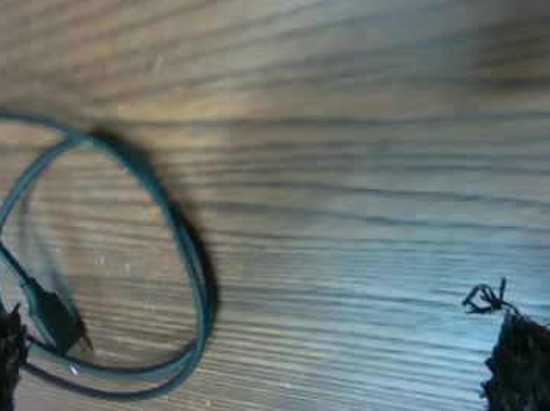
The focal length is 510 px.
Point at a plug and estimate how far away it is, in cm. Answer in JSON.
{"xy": [58, 323], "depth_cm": 22.2}
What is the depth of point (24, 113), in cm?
20.1
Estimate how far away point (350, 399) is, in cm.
18.6
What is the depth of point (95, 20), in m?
0.174
